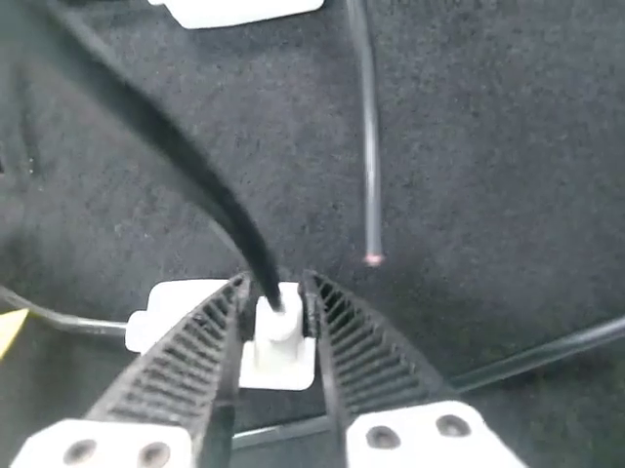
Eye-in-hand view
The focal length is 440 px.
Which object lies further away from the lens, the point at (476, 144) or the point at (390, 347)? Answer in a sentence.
The point at (476, 144) is further.

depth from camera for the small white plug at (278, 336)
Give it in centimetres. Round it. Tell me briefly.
Looks like 11 centimeters.

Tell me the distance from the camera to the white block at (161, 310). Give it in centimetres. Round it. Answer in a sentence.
The white block at (161, 310) sits about 13 centimeters away.

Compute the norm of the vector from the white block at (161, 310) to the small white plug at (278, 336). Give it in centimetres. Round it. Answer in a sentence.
It's about 4 centimeters.

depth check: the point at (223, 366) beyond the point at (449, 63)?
no

